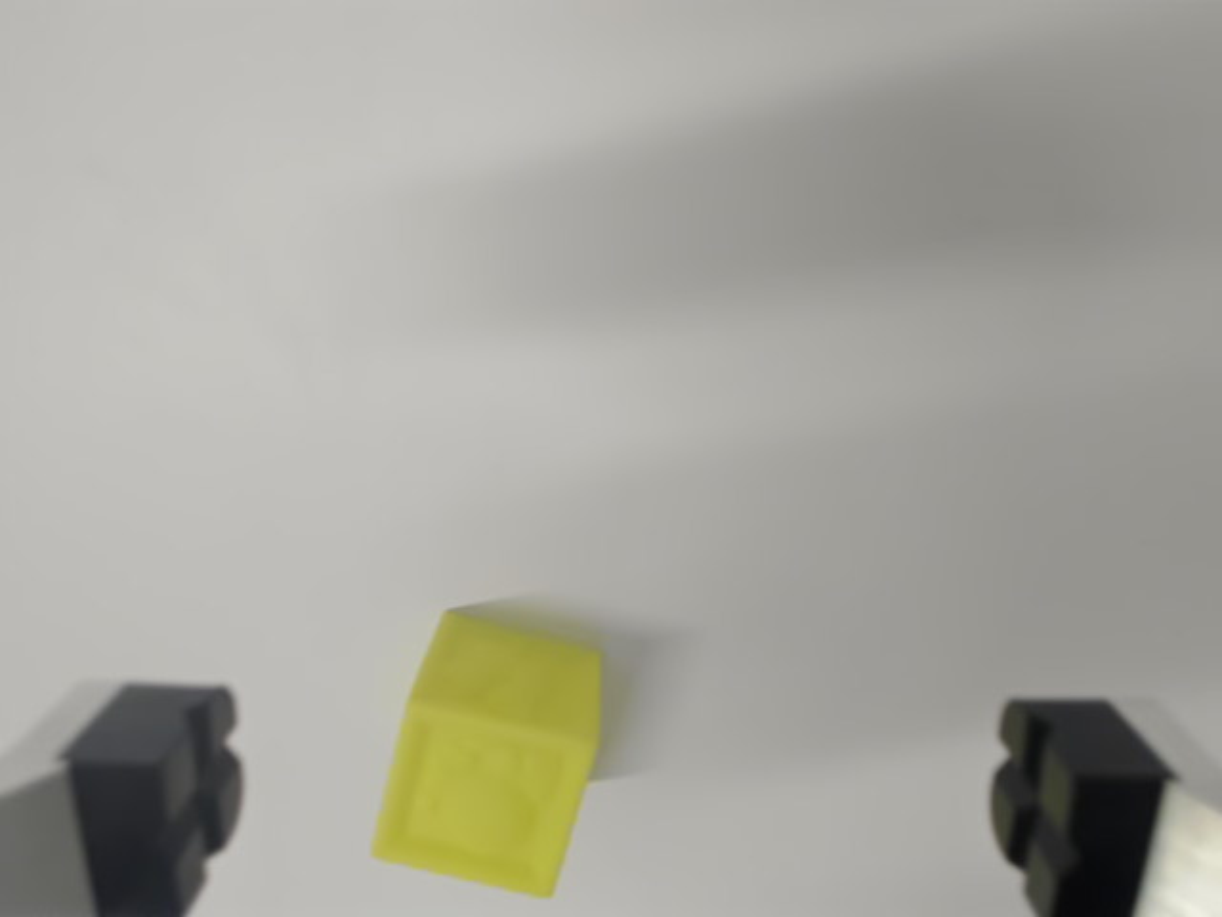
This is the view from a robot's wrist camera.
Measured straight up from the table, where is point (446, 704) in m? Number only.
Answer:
0.050
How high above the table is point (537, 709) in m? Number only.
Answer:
0.041
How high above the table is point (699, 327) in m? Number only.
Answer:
0.000
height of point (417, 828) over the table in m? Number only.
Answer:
0.054
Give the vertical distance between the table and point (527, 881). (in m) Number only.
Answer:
0.054
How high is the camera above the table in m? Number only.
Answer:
0.288
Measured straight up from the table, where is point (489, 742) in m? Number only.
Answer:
0.052
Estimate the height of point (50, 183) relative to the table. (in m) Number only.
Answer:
0.000
